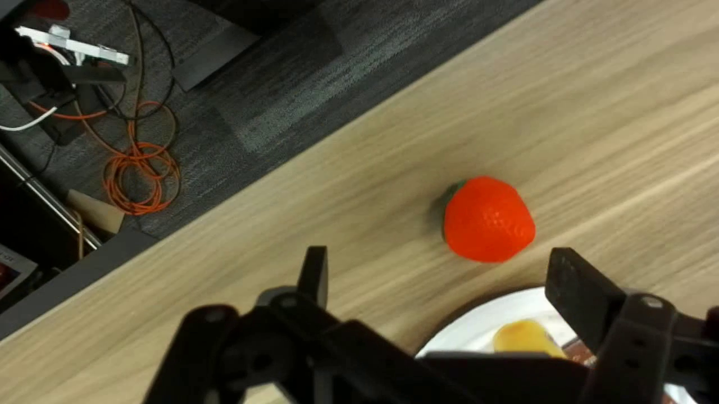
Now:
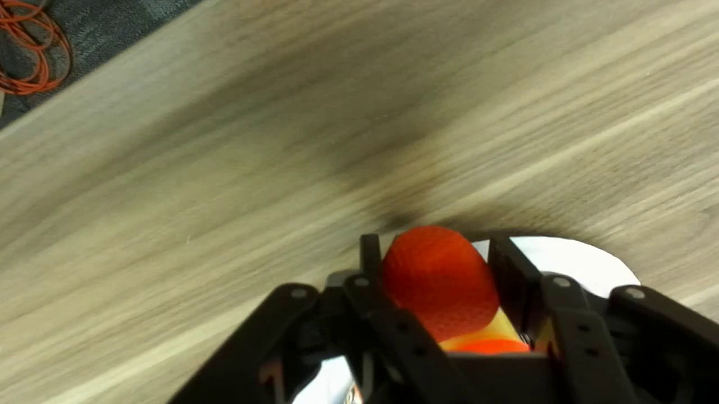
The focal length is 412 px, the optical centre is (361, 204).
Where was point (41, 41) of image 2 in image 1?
[160, 172]
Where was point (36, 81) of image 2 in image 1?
[150, 203]
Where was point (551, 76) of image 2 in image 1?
[577, 160]
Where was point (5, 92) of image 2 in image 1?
[125, 213]
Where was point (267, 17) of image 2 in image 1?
[382, 131]
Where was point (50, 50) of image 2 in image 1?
[165, 179]
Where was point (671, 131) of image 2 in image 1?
[687, 199]
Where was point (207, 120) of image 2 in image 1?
[339, 196]
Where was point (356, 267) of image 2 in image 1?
[439, 313]
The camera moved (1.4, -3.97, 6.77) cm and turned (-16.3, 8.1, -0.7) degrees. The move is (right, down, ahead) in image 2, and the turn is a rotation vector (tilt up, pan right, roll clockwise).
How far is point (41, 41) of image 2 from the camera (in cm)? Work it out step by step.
Same point in image 1: (160, 172)
Lens distortion: small
Corrected for the turn = (160, 172) rotated by (16.3, -8.1, 0.7) degrees = (65, 36)
Disparity in x = 65 - 41 = 24 px
Pixels from centre = 65 - 361 = -296 px
Depth = (focal length * move right - pixels from centre * move ahead) / disparity = (412 * 1.4 - (-296) * 6.77) / 24 = (576.8 - (-2003.92)) / 24 = 2580.72 / 24 = 107.5 cm
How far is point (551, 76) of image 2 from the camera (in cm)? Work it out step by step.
Same point in image 1: (577, 160)
Lens distortion: small
Corrected for the turn = (577, 160) rotated by (16.3, -8.1, 0.7) degrees = (521, 43)
Disparity in y = 43 - 76 = -33 px
Pixels from centre = 43 - 204 = -161 px
Depth = (focal length * move down - pixels from centre * move ahead) / disparity = (412 * (-3.97) - (-161) * 6.77) / (-33) = (-1635.64 - (-1089.97)) / (-33) = -545.67 / (-33) = 16.5 cm
